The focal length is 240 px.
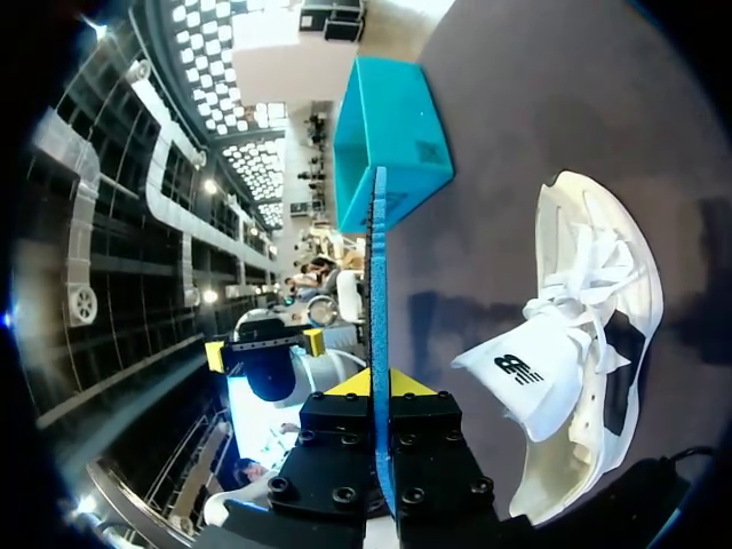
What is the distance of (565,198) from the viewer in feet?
0.43

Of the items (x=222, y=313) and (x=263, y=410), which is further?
(x=222, y=313)

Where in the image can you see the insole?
[378,309]

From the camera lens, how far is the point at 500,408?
0.29 m

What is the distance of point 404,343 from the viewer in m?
0.65

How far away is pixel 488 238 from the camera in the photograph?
30.0 cm

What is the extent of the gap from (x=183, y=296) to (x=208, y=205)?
10.347 feet

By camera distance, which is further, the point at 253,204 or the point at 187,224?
the point at 253,204

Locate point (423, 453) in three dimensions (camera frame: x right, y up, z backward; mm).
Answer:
(13, -54, -60)

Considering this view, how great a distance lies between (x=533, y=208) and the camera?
219 millimetres

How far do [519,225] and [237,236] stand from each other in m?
9.27

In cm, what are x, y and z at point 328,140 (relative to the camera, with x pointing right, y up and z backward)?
(-167.1, 441.4, -647.3)

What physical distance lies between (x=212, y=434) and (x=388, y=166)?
337.81 inches

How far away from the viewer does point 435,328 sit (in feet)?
1.56

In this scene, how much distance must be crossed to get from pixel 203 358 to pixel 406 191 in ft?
27.17

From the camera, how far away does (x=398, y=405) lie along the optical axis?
0.08m

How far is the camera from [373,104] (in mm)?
315

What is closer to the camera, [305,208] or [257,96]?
[257,96]
